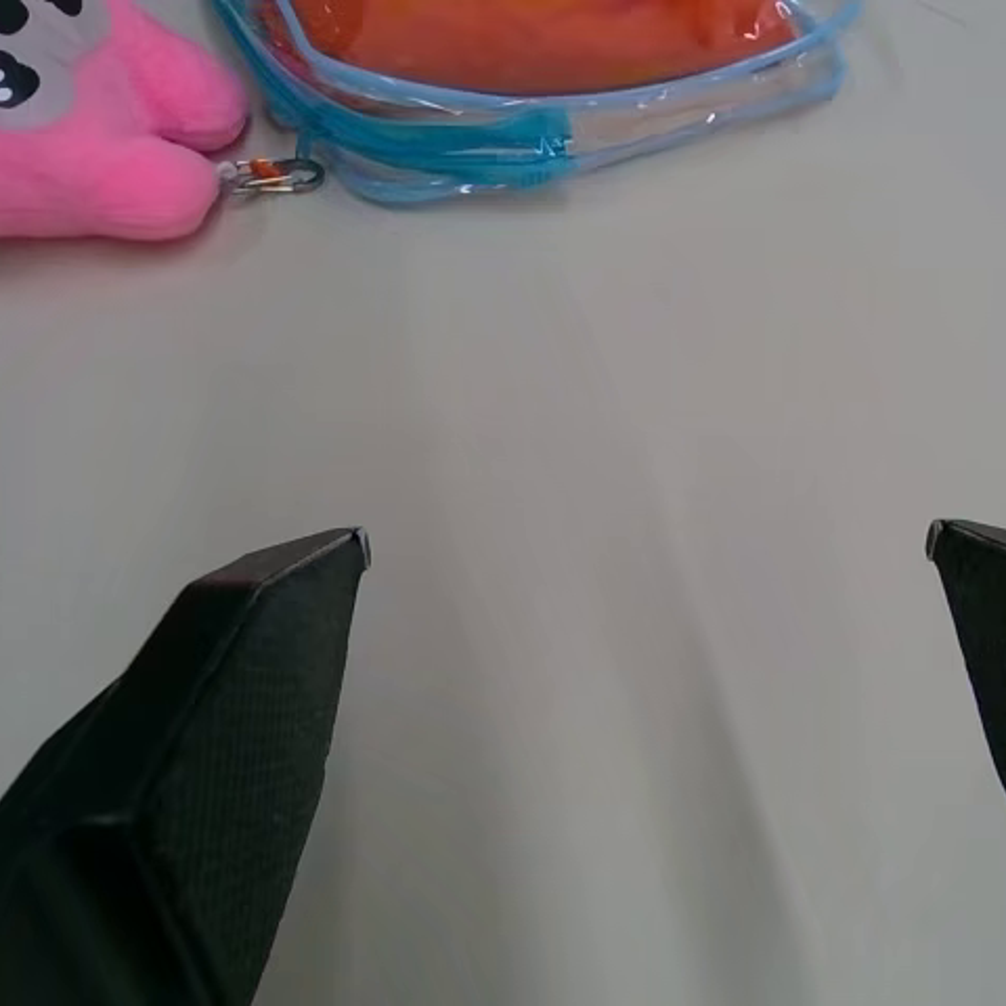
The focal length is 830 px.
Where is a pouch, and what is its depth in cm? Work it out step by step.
Position in the image: (571, 151)
Endpoints: (267, 102), (816, 102)
Span in the image = 816 - 267 = 549 px
Actual span ≈ 17.4 cm
Depth = focal length × actual span / span in the image = 830 × 17.4 / 549 = 26.3 cm
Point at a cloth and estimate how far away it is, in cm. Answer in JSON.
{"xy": [527, 36], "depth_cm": 26.3}
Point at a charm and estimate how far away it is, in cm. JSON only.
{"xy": [66, 105], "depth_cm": 20.7}
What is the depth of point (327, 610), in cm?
8.7
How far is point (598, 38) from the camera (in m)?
0.268
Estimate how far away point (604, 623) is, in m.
0.171
